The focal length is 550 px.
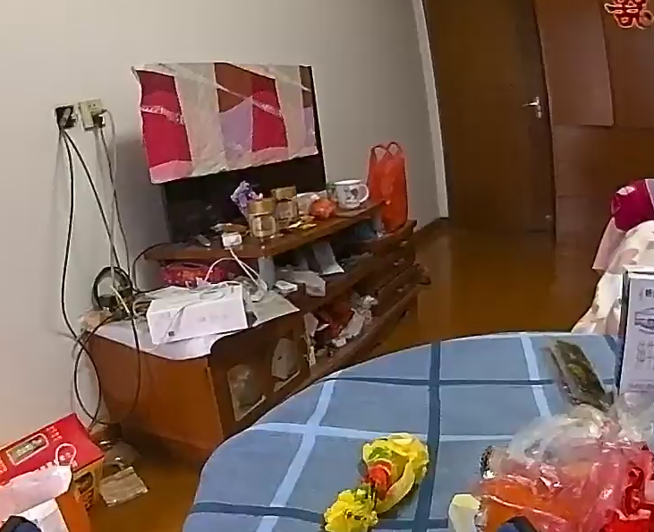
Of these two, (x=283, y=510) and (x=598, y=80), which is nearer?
(x=283, y=510)

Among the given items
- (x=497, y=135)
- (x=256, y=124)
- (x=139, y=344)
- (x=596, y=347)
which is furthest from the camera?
(x=497, y=135)

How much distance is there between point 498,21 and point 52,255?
3497 millimetres

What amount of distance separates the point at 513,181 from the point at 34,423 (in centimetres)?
354.1

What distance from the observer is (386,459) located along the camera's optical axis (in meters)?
0.373

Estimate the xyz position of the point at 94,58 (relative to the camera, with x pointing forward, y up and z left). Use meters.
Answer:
(1.546, 0.680, 0.698)

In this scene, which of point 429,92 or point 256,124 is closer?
point 256,124

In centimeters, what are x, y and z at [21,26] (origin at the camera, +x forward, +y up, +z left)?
(131.5, 73.6, 83.7)

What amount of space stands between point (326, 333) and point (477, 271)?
1.535 m

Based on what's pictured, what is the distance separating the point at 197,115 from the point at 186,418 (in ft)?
3.040

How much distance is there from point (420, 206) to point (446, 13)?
153.0cm

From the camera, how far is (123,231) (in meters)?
1.649

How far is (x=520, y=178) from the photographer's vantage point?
386.6cm

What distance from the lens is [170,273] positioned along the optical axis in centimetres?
169.2

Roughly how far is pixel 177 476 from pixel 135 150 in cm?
103.3

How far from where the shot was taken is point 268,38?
7.692ft

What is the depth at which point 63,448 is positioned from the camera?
1.161 meters

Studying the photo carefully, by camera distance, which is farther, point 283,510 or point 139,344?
point 139,344

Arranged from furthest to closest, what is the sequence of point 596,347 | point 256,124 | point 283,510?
point 256,124 > point 596,347 > point 283,510

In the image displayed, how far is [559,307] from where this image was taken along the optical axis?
247.5 cm

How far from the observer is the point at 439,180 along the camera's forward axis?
13.996ft

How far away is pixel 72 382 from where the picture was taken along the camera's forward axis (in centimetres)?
147.0

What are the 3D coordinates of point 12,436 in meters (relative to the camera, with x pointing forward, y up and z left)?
(1.272, -0.438, 0.855)
